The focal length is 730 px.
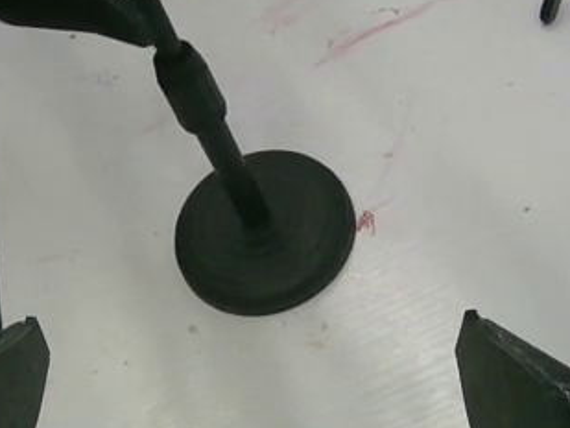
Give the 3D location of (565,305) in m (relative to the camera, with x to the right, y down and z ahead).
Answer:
(0.143, 0.047, 0.368)

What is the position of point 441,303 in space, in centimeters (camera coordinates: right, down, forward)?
(8.4, 4.8, 38.6)

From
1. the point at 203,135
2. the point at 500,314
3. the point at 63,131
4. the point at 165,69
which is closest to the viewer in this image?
the point at 165,69

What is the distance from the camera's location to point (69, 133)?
21.06 inches

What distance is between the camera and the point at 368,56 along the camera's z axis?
1.648 ft

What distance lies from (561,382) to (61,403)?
14.11 inches

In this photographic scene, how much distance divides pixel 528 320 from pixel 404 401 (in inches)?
3.00

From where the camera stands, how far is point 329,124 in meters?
0.476

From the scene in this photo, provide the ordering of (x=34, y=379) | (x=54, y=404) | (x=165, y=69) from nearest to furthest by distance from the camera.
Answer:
(x=34, y=379), (x=165, y=69), (x=54, y=404)

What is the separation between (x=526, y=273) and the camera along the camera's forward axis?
1.259 feet

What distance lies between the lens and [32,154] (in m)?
0.532

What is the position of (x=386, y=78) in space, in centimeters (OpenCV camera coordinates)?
(6.7, -9.0, 48.6)

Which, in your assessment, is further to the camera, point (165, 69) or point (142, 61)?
point (142, 61)

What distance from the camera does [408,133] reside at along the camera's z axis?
456 millimetres

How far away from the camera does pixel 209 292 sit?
16.43 inches

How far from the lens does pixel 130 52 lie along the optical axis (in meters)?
0.569

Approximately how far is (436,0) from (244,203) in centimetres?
22.2

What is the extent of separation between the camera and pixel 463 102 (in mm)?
458

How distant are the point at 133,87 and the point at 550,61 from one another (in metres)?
0.293

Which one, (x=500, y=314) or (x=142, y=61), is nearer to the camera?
(x=500, y=314)

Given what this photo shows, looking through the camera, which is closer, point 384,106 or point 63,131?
point 384,106

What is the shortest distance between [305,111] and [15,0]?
0.233m

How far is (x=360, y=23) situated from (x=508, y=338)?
42.6 cm
